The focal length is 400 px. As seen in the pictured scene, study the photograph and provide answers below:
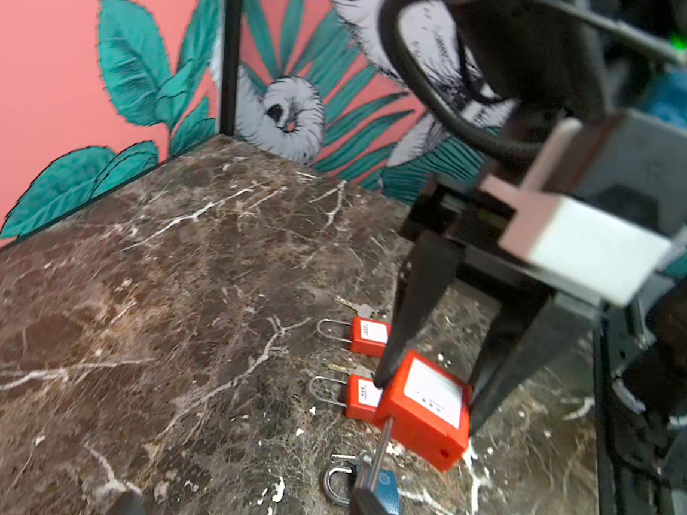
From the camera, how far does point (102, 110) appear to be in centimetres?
58.6

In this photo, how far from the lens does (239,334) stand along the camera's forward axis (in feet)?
1.50

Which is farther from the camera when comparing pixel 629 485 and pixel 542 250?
pixel 629 485

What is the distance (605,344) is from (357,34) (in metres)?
0.58

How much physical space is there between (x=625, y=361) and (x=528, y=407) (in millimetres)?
161

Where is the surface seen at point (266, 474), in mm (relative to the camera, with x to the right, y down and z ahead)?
(-70, 182, 347)

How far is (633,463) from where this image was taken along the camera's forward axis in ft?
1.52

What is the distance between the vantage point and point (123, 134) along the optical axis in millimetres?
641

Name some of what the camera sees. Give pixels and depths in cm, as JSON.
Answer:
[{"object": "red padlock", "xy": [424, 410], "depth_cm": 20.0}]

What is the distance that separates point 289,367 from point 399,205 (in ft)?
1.37

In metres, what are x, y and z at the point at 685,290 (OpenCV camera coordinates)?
(0.310, 0.032, 0.474)

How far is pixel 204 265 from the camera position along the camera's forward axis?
1.737 feet

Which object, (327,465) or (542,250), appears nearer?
(542,250)

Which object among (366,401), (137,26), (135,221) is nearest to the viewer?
(366,401)

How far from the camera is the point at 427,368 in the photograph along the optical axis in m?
0.22

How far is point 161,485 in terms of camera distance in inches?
12.16

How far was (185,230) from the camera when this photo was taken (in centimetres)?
57.9

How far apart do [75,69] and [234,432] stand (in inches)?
20.63
